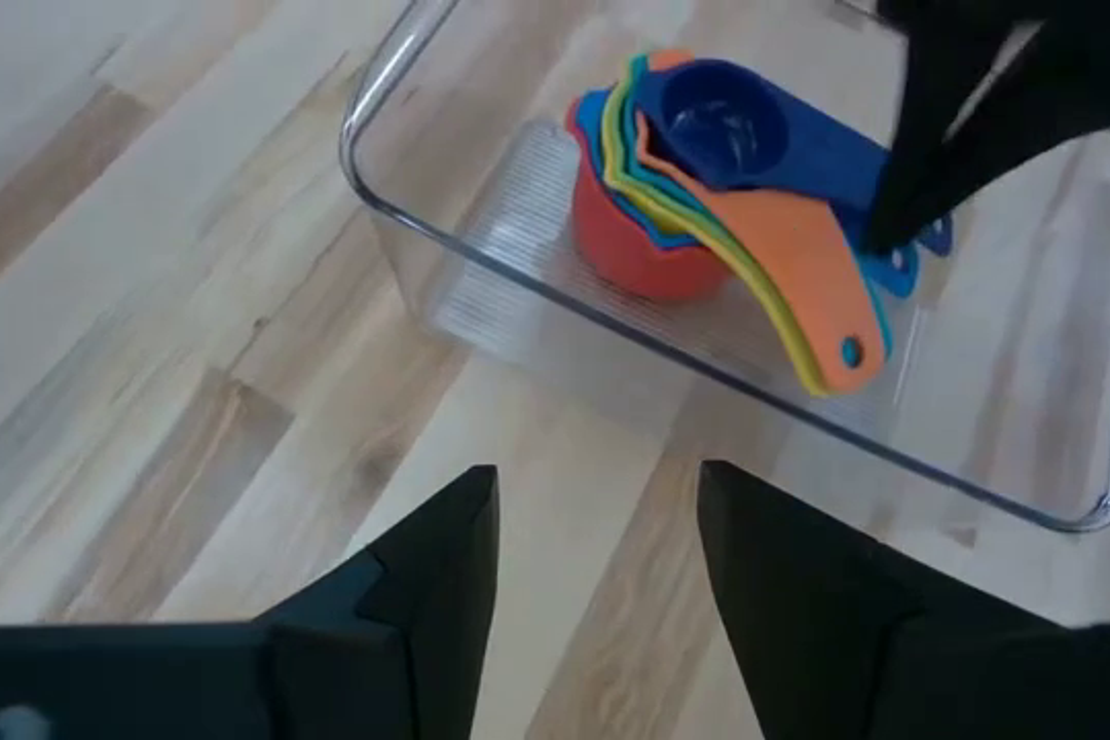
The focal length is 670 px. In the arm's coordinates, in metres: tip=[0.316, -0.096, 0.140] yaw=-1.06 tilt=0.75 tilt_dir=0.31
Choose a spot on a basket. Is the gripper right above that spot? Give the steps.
Basket: at (1004, 410)
Where the gripper would land: (496, 577)
Error right in the picture ≈ 0.230 m
Error up in the picture ≈ 0.074 m
Picture right, in the arm's axes = (cos(yaw), sin(yaw)) = (cos(-1.06), sin(-1.06)) = (0.489, -0.872)
Picture up, in the arm's axes = (-sin(yaw), cos(yaw)) = (0.872, 0.489)
Move = error right × picture right + error up × picture up = 0.230 × (0.489, -0.872) + 0.074 × (0.872, 0.489) = (0.177, -0.164) m
New position = tip + move = (0.316, -0.096) + (0.177, -0.164) = (0.493, -0.260) m
Length of the move = √(0.177² + (-0.164)²) = 0.241 m
Lined up (within 0.02 m)? 0.241 ≥ 0.02, so no
